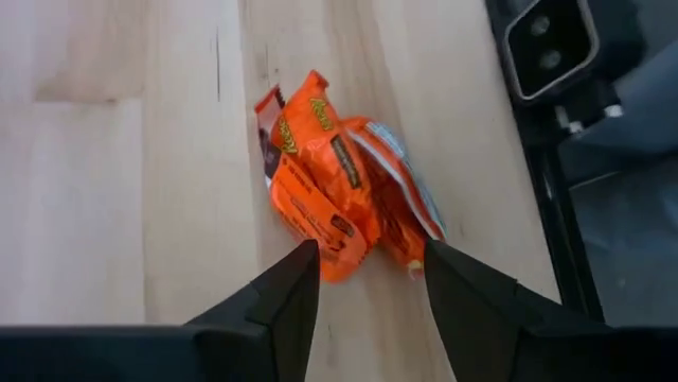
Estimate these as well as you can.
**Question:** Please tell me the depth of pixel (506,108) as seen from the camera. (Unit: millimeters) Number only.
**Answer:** 184

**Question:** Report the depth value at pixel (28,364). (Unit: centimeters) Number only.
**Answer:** 3.6

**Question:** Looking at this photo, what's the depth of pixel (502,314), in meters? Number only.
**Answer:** 0.063

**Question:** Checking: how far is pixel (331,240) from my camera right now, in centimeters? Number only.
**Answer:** 12.0

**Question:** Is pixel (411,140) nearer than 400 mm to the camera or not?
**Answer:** Yes.

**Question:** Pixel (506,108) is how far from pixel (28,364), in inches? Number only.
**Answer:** 8.0

